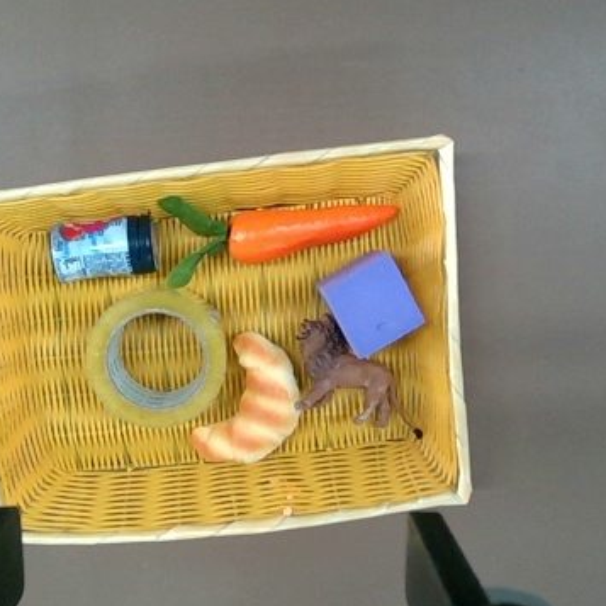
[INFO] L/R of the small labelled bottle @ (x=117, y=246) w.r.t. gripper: left
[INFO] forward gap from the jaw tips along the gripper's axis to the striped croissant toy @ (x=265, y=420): 0.371 meters
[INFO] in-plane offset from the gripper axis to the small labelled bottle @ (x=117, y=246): left: 0.099 meters and up: 0.051 meters
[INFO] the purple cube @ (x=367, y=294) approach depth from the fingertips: 0.352 meters
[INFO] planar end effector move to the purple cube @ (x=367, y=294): right: 0.095 meters and up: 0.014 meters
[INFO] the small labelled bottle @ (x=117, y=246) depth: 0.512 meters
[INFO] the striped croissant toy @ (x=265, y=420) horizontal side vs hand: right
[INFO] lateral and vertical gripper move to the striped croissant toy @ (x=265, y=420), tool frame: right: 0.016 meters and down: 0.093 meters
